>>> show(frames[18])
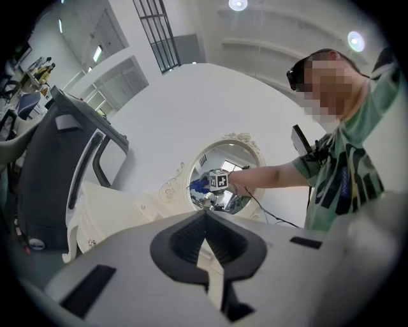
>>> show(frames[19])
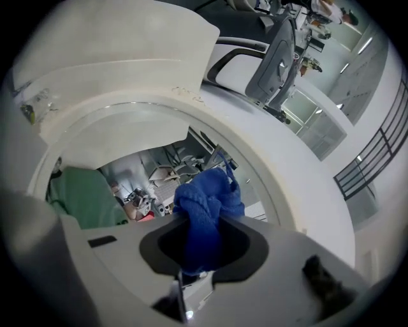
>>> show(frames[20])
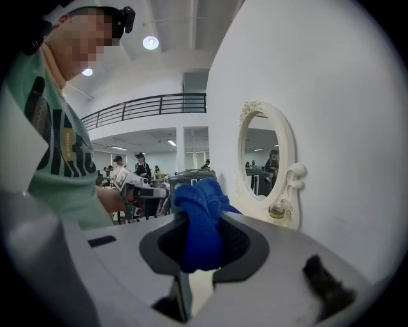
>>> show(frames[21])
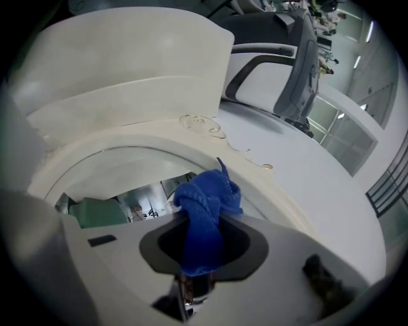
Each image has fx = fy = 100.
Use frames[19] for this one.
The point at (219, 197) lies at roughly 10.4 centimeters from the camera.
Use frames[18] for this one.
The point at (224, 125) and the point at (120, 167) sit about 96.3 centimeters from each other.
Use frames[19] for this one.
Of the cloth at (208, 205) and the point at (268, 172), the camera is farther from the point at (268, 172).
